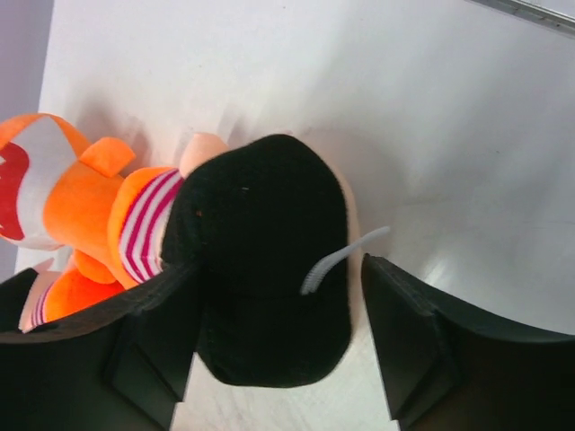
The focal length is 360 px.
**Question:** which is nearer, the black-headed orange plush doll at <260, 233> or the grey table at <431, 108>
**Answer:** the black-headed orange plush doll

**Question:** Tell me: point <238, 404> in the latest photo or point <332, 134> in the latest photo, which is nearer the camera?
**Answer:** point <332, 134> in the latest photo

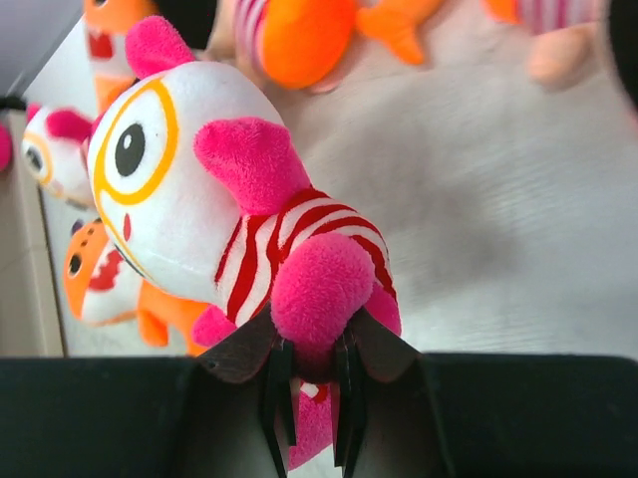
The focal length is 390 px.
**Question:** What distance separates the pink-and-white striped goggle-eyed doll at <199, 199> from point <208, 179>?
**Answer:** 0.8 centimetres

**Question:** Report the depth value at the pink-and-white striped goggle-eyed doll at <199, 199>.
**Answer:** 15.0 centimetres

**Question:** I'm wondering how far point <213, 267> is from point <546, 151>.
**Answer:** 20.3 centimetres

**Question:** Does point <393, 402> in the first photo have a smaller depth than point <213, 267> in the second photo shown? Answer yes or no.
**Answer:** yes

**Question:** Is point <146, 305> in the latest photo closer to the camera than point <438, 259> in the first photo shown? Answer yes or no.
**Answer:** no

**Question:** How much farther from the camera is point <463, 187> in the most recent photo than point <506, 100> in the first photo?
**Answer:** 10.8 centimetres

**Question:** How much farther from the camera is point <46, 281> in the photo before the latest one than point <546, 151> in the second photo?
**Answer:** 10.0 centimetres

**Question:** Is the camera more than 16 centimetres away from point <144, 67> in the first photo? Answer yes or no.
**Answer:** yes

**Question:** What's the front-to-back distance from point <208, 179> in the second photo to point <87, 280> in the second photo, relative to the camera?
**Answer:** 21.5 centimetres

